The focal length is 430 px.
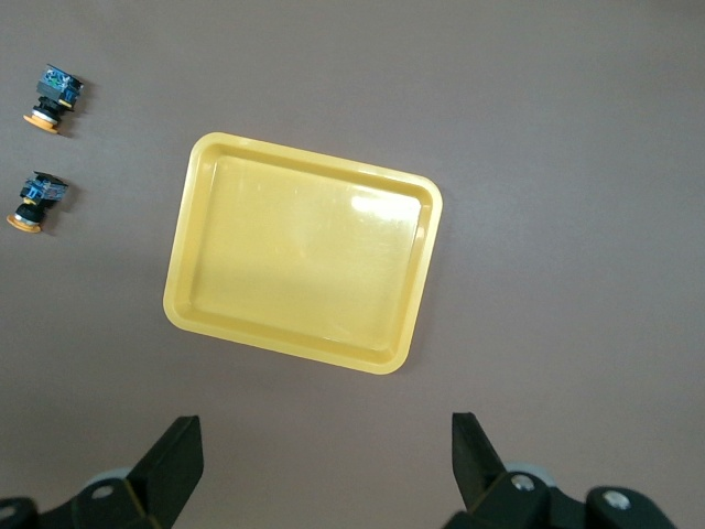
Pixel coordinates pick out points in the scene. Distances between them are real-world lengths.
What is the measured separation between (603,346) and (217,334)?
1.698 ft

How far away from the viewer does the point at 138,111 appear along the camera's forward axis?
1.887 ft

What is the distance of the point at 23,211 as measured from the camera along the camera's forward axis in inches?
22.07

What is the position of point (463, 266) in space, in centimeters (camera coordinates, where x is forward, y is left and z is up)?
(57.1, -14.5, 0.0)

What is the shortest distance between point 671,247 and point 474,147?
292mm

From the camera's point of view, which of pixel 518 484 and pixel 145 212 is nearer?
pixel 518 484

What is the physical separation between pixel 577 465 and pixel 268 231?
53.3 cm

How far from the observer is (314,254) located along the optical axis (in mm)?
578

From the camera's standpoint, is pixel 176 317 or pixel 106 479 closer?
pixel 106 479

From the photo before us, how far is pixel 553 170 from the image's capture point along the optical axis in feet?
1.827

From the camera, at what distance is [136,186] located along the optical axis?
583 mm

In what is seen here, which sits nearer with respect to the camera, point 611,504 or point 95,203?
point 611,504

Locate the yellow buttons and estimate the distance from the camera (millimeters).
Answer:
(33, 202), 556 millimeters

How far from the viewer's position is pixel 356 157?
1.858 feet

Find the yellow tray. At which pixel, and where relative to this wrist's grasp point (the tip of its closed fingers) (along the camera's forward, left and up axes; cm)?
[303, 254], offset (41.5, 5.9, 7.6)

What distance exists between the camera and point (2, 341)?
0.606 meters

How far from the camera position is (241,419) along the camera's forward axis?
1.965 ft

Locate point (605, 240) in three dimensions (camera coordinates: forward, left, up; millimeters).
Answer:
(560, -331, 34)

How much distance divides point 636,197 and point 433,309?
0.303m
